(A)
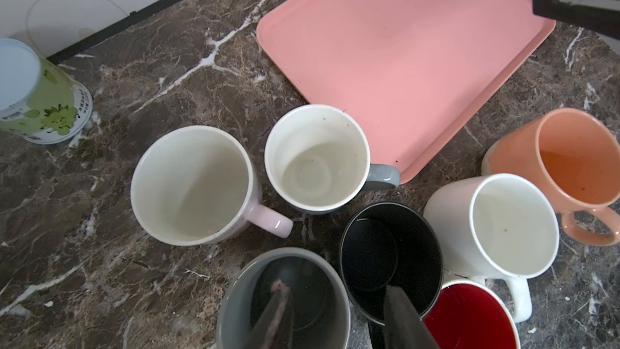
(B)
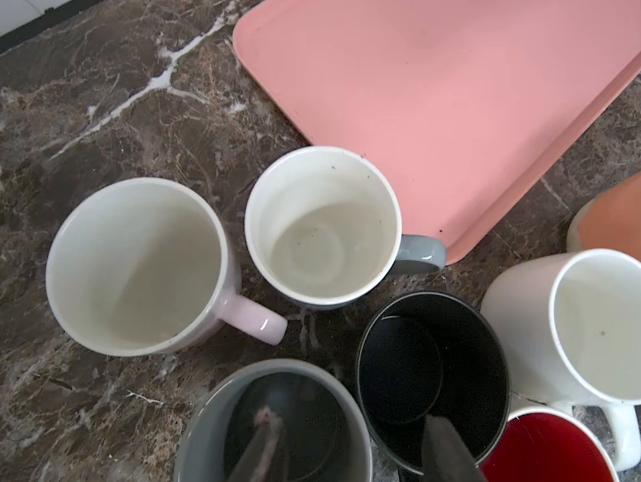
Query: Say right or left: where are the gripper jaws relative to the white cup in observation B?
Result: right
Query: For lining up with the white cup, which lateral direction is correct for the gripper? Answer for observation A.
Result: left
